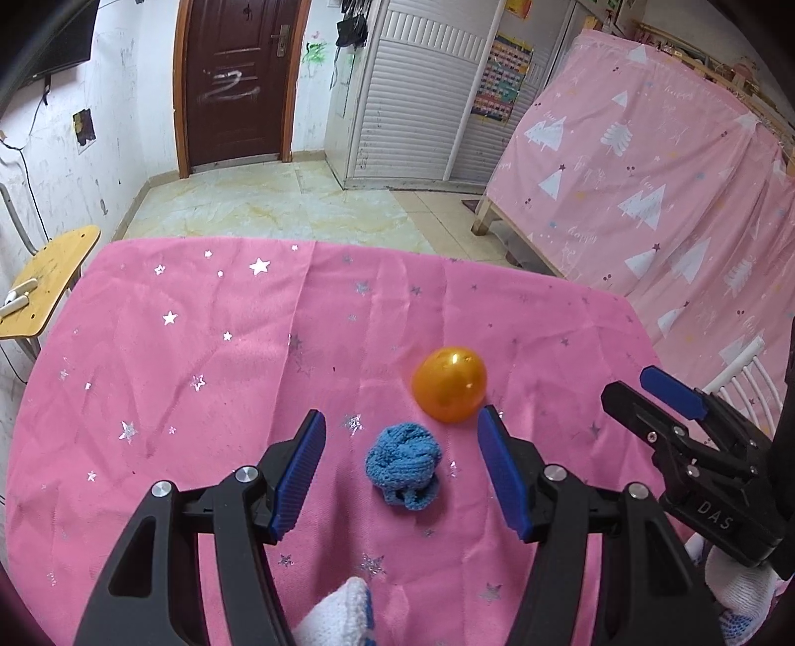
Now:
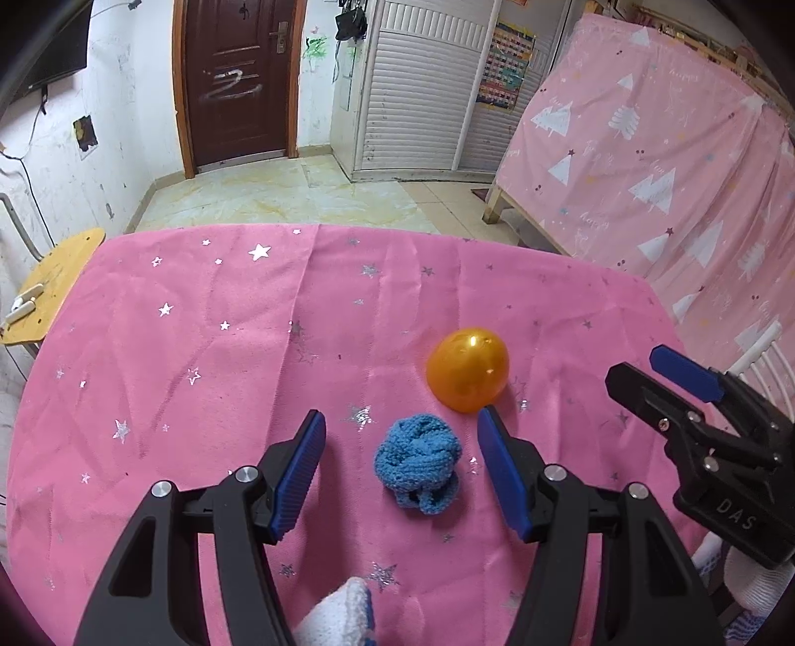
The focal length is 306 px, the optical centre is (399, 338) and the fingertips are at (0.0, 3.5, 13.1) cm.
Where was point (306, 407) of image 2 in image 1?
[306, 409]
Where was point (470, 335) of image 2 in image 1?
[453, 353]
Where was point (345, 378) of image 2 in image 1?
[339, 388]
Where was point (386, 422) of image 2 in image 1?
[375, 428]
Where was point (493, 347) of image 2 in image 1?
[472, 364]
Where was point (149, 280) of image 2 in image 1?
[154, 288]
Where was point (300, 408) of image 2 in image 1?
[299, 413]
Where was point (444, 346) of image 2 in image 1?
[429, 362]
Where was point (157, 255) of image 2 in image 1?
[160, 263]
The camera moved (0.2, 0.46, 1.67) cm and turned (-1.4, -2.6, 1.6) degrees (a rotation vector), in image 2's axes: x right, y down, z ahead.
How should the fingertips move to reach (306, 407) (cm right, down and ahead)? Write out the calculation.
Same point in image 1: (306, 409)
Lens distortion: too large to triangulate
Depth by eye ≈ 13.3 cm
Right of the camera ≈ -4.2 cm
Down from the camera ≈ 3.2 cm
Offset = (right, down, depth) − fingertips = (-4.2, 3.2, 13.3) − (0.0, 3.5, 13.1) = (-4.2, -0.3, 0.2) cm
Would the fingertips close on that exact spot? maybe
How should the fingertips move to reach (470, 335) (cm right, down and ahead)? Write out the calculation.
Same point in image 1: (453, 353)
Lens distortion: small
Corrected for the turn = (453, 353) rotated by (1.4, 2.6, -1.6) degrees = (468, 344)
Parallax in y = 344 − 335 = 9 px, too small to triangulate
Depth by eye ≈ 14.0 cm
Right of the camera = (x − centre x) × depth / focal length = (470 − 399) × 14.0 / 306 = 3.2 cm
Down from the camera = (y − centre y) × depth / focal length = (335 − 338) × 14.0 / 306 = -0.1 cm
Offset = (right, down, depth) − fingertips = (3.2, -0.1, 14.0) − (0.0, 3.5, 13.1) = (3.2, -3.6, 0.9) cm
Would the fingertips close on that exact spot? no
